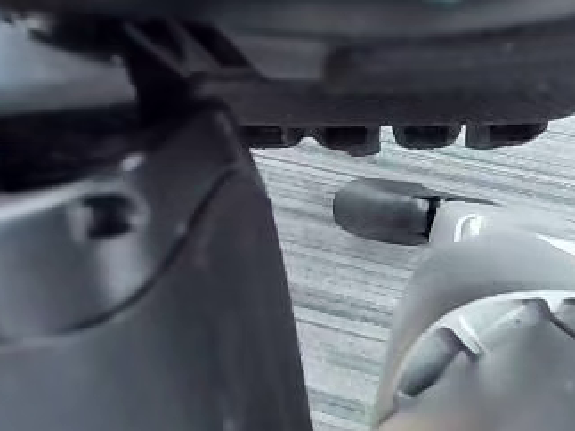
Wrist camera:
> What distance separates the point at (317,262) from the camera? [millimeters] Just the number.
626
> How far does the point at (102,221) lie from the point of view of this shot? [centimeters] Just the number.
5
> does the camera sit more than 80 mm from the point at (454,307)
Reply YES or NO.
YES
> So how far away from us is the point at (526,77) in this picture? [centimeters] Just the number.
7
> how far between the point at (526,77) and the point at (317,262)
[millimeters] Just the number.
565
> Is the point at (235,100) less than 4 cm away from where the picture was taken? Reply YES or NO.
NO
